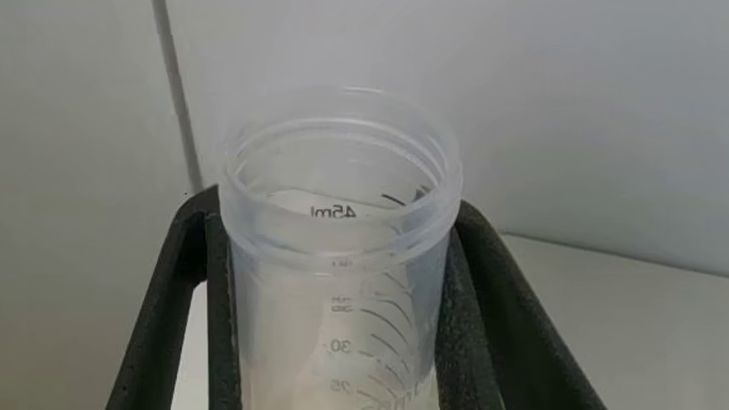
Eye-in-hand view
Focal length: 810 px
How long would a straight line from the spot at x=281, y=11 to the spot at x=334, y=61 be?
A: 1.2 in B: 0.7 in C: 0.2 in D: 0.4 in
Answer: A
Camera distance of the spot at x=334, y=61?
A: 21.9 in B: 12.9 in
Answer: B
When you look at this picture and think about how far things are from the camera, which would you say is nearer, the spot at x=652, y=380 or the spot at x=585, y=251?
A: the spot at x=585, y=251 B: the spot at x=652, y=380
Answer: B
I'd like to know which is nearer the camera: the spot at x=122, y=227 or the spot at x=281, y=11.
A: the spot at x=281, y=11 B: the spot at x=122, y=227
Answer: A
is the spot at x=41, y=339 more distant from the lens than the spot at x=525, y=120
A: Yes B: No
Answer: A
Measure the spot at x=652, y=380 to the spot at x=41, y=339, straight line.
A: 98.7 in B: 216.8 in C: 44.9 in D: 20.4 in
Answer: D
